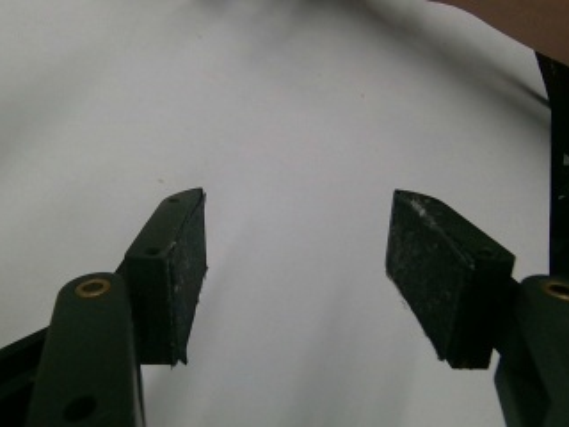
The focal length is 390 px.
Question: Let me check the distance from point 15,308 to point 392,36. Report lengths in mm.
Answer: About 317 millimetres

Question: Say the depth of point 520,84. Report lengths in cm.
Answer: About 36.5 centimetres

